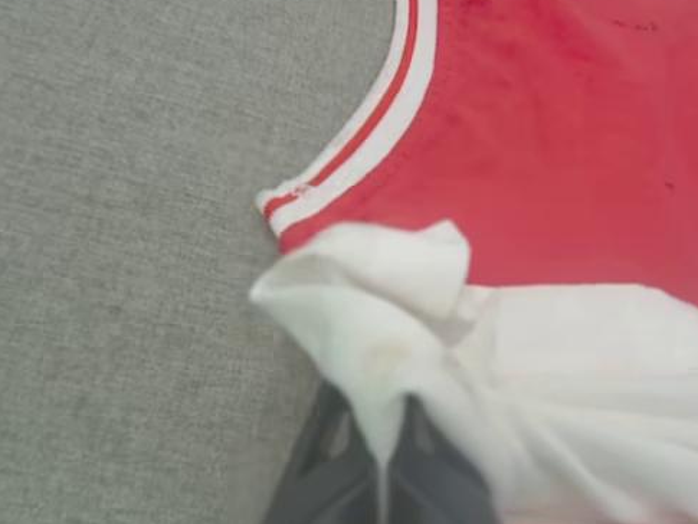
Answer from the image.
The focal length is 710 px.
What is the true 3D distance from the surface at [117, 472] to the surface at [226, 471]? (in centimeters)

2.3 cm

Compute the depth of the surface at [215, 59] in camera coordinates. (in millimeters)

The surface at [215, 59] sits about 220 mm away.

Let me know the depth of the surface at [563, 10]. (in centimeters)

Depth: 26.0 cm.

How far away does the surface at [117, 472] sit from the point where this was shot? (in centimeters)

15.2 cm, roughly.

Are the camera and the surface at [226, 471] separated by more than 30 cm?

No

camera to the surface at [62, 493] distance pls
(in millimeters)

Somewhere near 148 mm.

